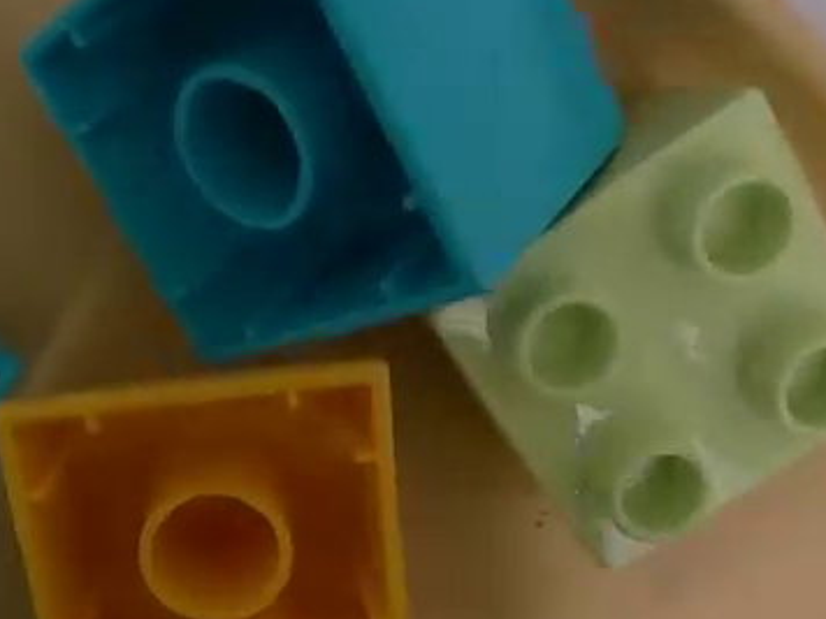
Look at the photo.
Prompt: How wide is the pale green block at (x=694, y=337) from the gripper's point of view?
Response: Around 31 mm

Prompt: Distance, the blue block at (x=465, y=49) to the pale green block at (x=694, y=337)?
Response: Around 31 mm

Prompt: Range to the pale green block at (x=694, y=337)?
Response: Around 75 mm

